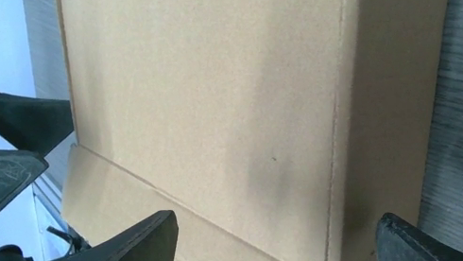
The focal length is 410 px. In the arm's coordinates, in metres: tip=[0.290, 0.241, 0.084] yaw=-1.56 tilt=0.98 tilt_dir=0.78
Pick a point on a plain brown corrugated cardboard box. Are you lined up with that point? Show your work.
Plain brown corrugated cardboard box: pixel (254, 43)
Going straight down, the gripper lands at: (290, 214)
Gap right in the image ≈ -0.016 m
Gap up in the image ≈ 0.063 m
Image right, in the arm's axes = (cos(yaw), sin(yaw)) = (cos(-1.56), sin(-1.56)) = (0.011, -1.000)
Image up, in the arm's axes = (-sin(yaw), cos(yaw)) = (1.000, 0.011)
Move = gap right · image right + gap up · image up = -0.016 · (0.011, -1.000) + 0.063 · (1.000, 0.011) = (0.063, 0.017) m
Goal = tip + move = (0.290, 0.241) + (0.063, 0.017) = (0.353, 0.258) m
Length of the move = √(0.063² + 0.017²) = 0.065 m
Lined up (within 0.02 m)? 0.065 ≥ 0.02, so no
